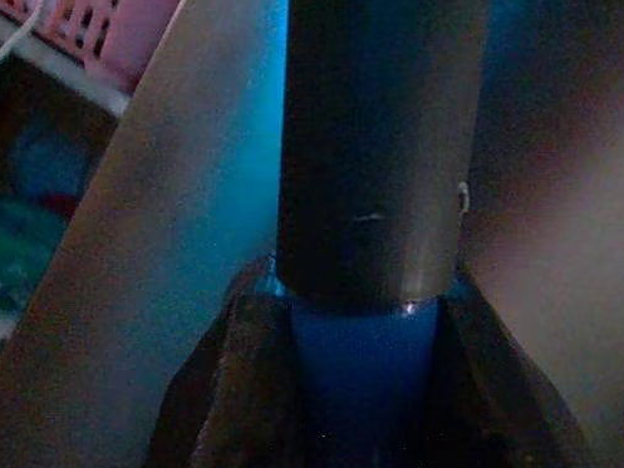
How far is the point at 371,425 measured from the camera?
0.069 meters

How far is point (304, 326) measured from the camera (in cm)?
6.6

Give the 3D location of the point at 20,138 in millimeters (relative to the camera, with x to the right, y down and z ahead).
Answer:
(-508, -166, 855)

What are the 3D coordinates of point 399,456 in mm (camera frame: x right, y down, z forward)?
(13, 33, 73)

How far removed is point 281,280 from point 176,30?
0.230m

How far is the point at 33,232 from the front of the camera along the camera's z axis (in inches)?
26.48

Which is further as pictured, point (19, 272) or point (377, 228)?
point (19, 272)

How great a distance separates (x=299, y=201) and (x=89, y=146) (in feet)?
2.972

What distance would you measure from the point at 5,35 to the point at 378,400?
1.859 ft

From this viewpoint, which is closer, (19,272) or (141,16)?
(141,16)

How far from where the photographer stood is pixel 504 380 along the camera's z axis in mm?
60

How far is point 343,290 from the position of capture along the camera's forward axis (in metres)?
0.062

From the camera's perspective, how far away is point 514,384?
60mm

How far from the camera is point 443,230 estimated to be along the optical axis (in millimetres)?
64

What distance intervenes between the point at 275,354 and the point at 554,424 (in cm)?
3.4

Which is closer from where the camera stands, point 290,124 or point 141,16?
point 290,124

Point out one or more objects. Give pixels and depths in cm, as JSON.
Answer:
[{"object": "dark broom pole", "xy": [378, 123], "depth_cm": 5.7}]

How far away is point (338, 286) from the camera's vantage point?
62 mm
